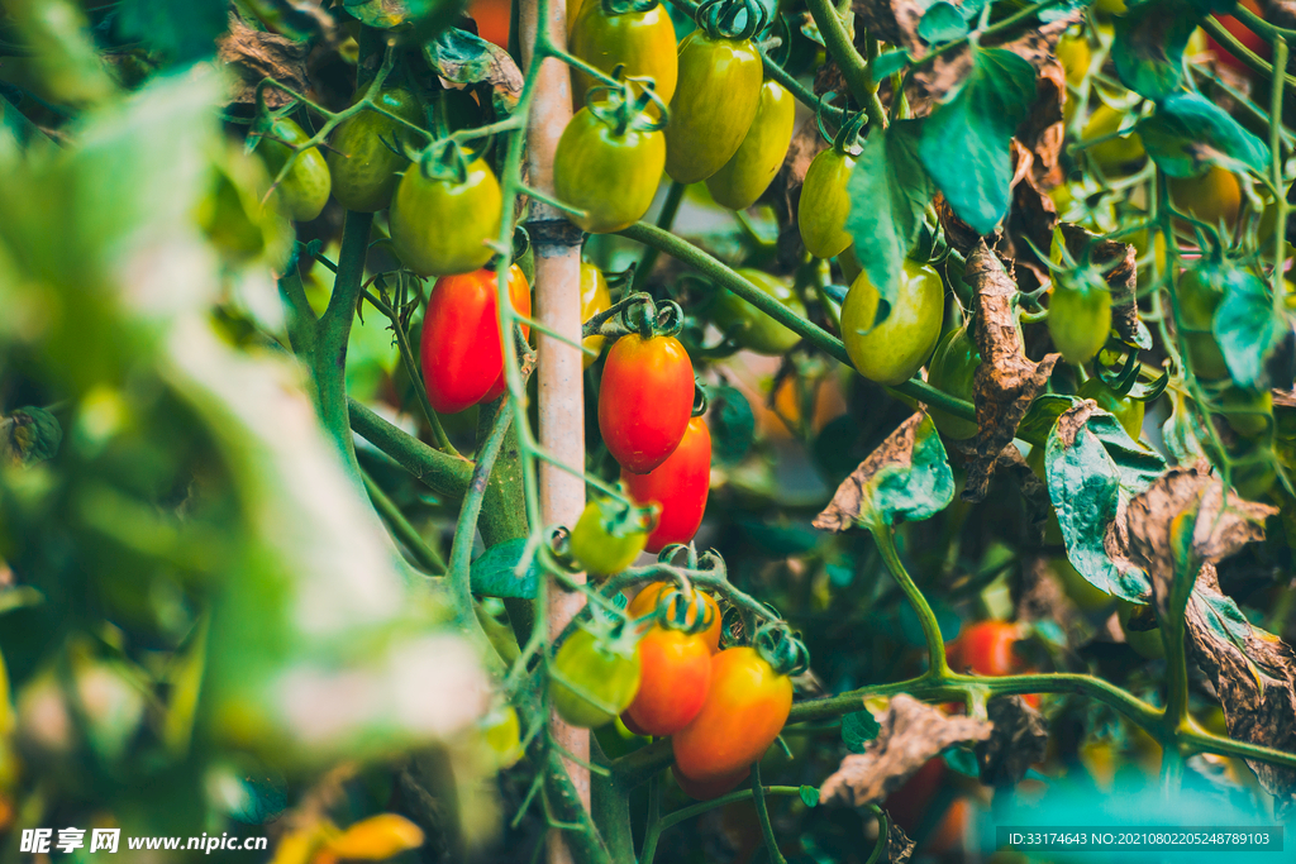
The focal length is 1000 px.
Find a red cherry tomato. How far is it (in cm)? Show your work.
Location: (466, 337)
Endpoints: (441, 413), (487, 270)
Size in pixels = √((487 - 441)² + (413 - 270)²) = 150 px
True size ≈ 3.8 cm
Distance = focal length · true size / size in pixels = 1000 · 3.8 / 150 = 25.3 cm
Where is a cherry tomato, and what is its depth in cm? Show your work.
Location: (711, 104)
Endpoints: (689, 181), (730, 39)
Size in pixels = √((730 - 689)² + (181 - 39)²) = 148 px
True size ≈ 3.7 cm
Distance = focal length · true size / size in pixels = 1000 · 3.7 / 148 = 25.0 cm
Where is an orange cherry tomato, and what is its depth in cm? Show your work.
Location: (677, 487)
Endpoints: (653, 552), (701, 419)
Size in pixels = √((701 - 653)² + (552 - 419)²) = 141 px
True size ≈ 4.0 cm
Distance = focal length · true size / size in pixels = 1000 · 4.0 / 141 = 28.4 cm
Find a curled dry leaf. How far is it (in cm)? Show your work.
Location: (996, 368)
Endpoints: (978, 500), (984, 240)
Size in pixels = √((984 - 978)² + (500 - 240)²) = 260 px
True size ≈ 6.9 cm
Distance = focal length · true size / size in pixels = 1000 · 6.9 / 260 = 26.5 cm
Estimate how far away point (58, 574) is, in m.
0.142
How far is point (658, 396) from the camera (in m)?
0.256
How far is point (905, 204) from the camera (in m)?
0.223
